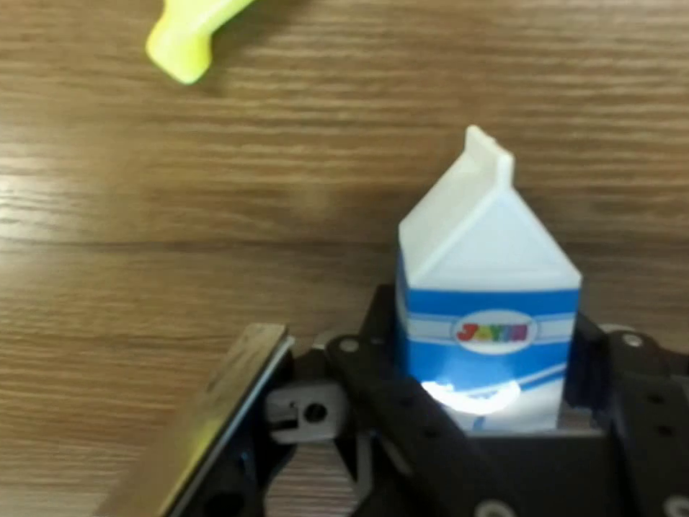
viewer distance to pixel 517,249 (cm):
12
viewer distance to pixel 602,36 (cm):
14
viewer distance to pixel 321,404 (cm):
12
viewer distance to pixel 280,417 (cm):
10
